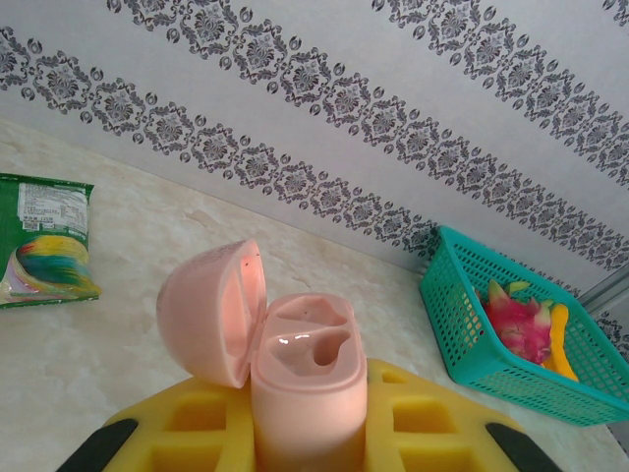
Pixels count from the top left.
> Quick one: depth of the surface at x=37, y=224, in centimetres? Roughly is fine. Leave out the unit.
33
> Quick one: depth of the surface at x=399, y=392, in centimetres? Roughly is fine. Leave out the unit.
7
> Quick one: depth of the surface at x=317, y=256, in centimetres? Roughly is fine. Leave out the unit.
58
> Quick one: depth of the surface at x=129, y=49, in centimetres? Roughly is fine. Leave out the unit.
42
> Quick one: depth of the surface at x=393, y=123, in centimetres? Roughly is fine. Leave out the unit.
51
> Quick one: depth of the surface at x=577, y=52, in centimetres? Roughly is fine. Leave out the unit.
48
